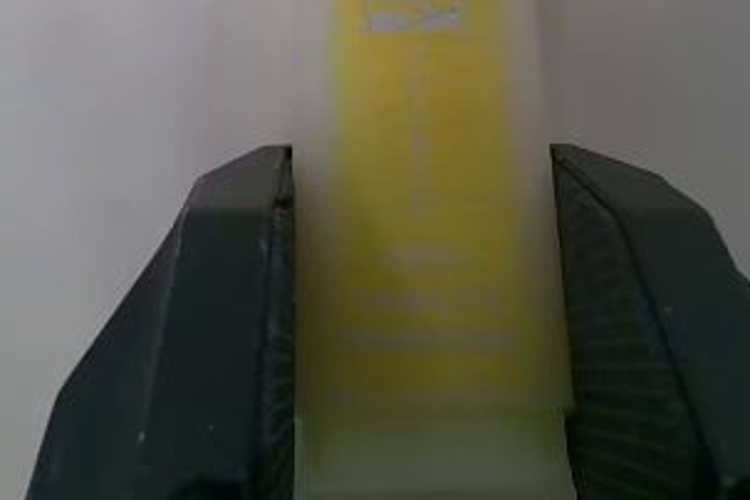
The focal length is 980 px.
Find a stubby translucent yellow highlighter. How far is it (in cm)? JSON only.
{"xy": [434, 345], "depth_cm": 8.0}
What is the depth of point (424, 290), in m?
0.082
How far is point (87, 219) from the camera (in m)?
0.105
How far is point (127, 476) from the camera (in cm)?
5.9
